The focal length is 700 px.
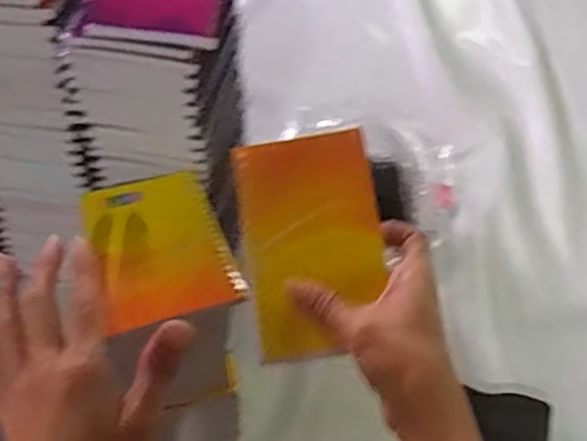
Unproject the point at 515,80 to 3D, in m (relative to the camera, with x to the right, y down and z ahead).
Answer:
(0.290, -0.183, 0.909)

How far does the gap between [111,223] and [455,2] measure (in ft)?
2.31

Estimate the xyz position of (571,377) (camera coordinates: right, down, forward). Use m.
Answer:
(0.237, 0.134, 0.579)

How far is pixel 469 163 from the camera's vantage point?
2.572 feet

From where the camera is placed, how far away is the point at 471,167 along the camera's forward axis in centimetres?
77.7

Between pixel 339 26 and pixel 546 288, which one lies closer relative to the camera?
pixel 546 288

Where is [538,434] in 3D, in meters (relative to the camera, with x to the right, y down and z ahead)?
(0.195, 0.170, 0.541)

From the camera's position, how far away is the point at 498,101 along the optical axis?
0.88m

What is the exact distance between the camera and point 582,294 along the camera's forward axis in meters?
0.65

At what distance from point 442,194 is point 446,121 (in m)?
0.17

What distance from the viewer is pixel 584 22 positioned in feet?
3.50

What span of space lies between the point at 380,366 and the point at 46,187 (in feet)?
1.09

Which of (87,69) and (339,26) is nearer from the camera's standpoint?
(87,69)

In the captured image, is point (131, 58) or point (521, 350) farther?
point (521, 350)

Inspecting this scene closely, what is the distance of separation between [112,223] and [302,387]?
209 millimetres

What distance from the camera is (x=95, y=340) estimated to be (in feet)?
1.17

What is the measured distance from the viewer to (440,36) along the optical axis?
0.97 m

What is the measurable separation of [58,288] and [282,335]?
0.12 metres

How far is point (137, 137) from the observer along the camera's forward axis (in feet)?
1.64

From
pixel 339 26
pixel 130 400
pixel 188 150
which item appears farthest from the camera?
pixel 339 26

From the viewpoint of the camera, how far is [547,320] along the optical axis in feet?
2.05

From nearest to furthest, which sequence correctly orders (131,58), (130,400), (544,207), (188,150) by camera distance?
(130,400), (131,58), (188,150), (544,207)

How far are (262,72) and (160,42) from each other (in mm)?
445
